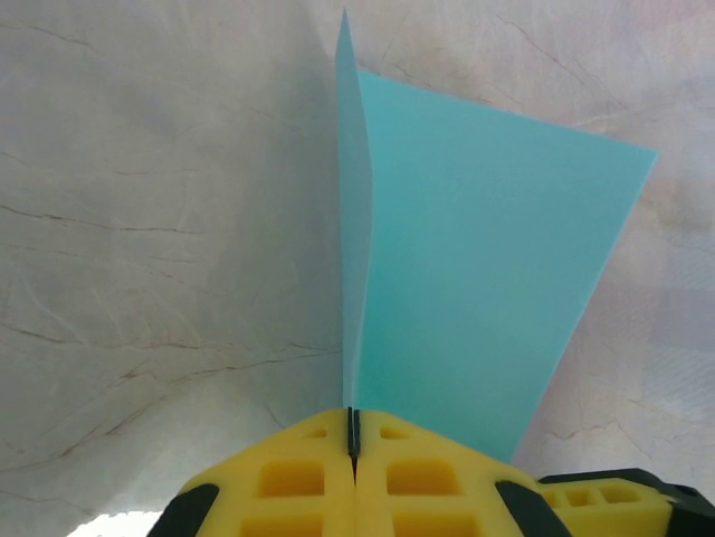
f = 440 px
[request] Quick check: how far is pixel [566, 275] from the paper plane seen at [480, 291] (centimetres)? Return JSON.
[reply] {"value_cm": 6.0}
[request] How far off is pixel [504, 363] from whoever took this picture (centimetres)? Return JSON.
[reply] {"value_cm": 17.2}
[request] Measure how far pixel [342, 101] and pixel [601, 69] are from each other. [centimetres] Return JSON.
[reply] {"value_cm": 15.2}
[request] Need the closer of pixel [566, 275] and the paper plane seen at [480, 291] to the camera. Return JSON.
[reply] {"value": "paper plane seen at [480, 291]"}
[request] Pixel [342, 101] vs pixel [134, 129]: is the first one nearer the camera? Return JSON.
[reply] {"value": false}
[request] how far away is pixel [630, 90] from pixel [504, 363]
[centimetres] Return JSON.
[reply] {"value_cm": 16.0}
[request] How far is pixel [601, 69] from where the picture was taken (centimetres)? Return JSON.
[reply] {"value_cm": 20.3}
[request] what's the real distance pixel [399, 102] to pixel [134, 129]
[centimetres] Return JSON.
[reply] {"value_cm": 7.7}
